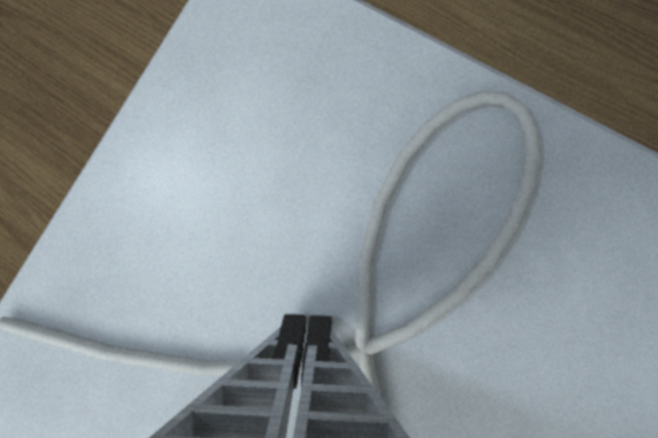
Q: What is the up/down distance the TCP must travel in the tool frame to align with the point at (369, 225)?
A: Approximately 3.0cm up.
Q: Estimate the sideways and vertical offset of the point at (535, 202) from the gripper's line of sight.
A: Just 6.8cm right and 3.8cm up.
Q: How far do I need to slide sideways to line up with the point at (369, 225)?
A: It comes to 1.9cm right.
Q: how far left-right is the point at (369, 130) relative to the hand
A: From here, 1.9cm right.
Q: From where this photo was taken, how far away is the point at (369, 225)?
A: About 15.4cm.
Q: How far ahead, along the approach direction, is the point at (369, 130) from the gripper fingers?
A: About 2.1cm.
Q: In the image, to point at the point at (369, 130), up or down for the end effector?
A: Go up to aim at the point at (369, 130).
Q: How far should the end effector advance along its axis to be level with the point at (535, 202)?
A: Roughly 0.7cm.
